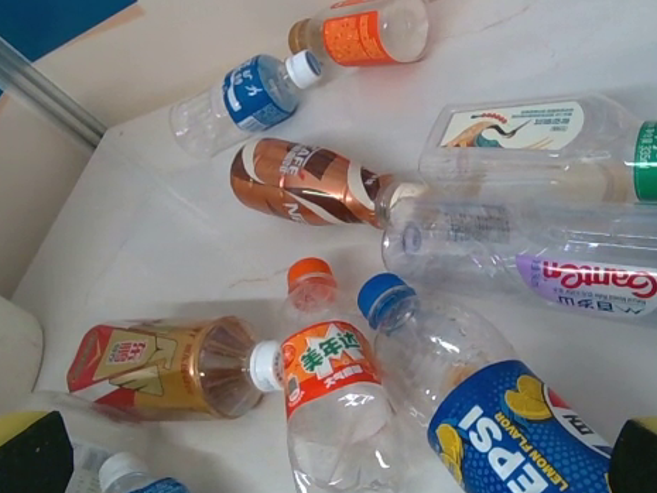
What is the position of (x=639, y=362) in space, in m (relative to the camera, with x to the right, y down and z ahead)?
(0.144, 0.054, 0.255)

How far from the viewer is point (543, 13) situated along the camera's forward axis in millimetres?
422

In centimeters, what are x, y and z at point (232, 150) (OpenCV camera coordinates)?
(-10.0, -10.0, 57.8)

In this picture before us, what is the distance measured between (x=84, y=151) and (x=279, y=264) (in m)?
0.565

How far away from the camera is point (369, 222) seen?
0.379 meters

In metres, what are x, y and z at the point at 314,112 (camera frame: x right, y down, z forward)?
(-0.013, -0.128, 0.528)

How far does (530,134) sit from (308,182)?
15.7 centimetres

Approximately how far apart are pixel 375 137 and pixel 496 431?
291 millimetres

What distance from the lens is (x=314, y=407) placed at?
0.900ft

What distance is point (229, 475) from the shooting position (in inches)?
13.95

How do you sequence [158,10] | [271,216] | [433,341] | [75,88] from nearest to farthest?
[433,341] < [271,216] < [158,10] < [75,88]

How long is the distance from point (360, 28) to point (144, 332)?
0.960 feet

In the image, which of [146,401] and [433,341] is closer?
[433,341]

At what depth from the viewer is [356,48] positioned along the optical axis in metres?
0.471

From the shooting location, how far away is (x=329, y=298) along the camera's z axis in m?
0.333

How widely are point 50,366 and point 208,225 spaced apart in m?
0.218

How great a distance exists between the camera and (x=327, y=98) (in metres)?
0.529

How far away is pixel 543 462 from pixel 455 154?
171 millimetres

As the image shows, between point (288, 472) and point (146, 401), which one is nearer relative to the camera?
point (288, 472)

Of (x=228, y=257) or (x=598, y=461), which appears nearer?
(x=598, y=461)

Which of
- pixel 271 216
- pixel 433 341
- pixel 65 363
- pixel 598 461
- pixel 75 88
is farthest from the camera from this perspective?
pixel 75 88

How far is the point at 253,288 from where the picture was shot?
1.446ft

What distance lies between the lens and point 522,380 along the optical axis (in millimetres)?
232
